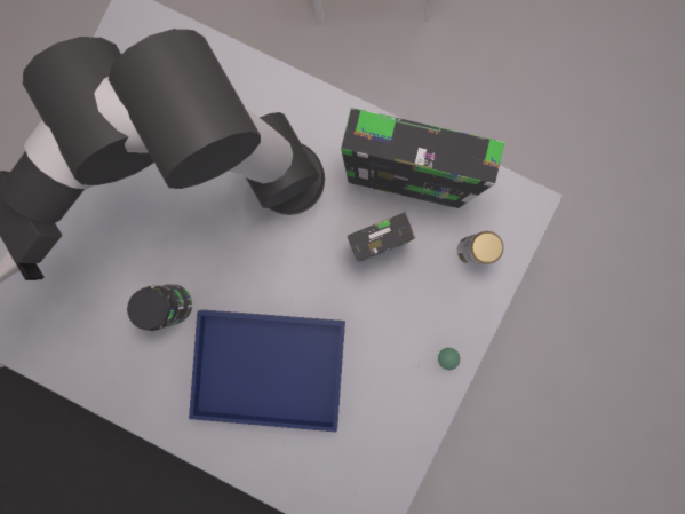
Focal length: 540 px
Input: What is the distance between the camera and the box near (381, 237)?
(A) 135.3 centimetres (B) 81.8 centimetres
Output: (B) 81.8 centimetres
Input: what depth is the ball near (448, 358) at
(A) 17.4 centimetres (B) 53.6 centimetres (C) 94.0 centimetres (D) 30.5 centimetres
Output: (C) 94.0 centimetres
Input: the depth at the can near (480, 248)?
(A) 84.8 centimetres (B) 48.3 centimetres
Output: (A) 84.8 centimetres
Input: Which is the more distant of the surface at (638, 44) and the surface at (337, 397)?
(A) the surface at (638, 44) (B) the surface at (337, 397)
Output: (A) the surface at (638, 44)
